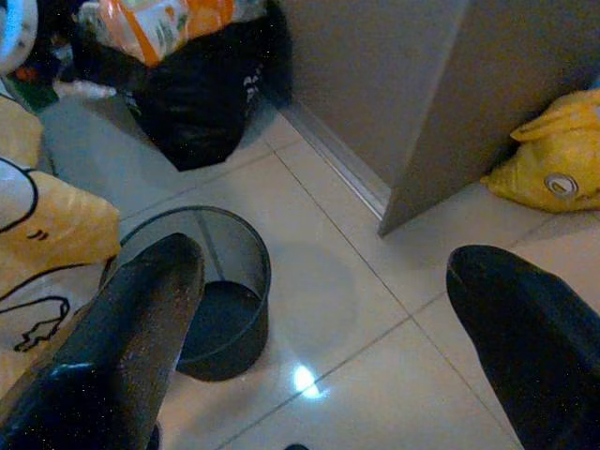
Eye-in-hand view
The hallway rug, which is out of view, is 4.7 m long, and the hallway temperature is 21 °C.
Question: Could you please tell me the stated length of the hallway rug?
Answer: The hallway rug is stated to be 4.7 m long.

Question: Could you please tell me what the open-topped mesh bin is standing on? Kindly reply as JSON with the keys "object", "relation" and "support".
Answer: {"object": "mesh bin", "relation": "on", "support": "tiled floor"}

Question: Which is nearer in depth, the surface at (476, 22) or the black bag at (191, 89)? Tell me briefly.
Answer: The surface at (476, 22) is closer.

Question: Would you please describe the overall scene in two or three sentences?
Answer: The camera looks down past two dark gripper fingers at a shiny, pale tiled floor with a bright light reflected in it. A dark mesh bin stands near the left finger, and a black bag with orange and white packaging at its top rests further back. A grey panel stands at the upper right, with a yellow bag beyond it and yellow and white printed material at the left edge.

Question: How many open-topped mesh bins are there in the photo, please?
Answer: One mesh bin.

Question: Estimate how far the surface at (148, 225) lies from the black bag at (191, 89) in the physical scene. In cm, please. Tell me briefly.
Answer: approx 42.3 cm

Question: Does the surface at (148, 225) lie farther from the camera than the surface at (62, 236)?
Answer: yes

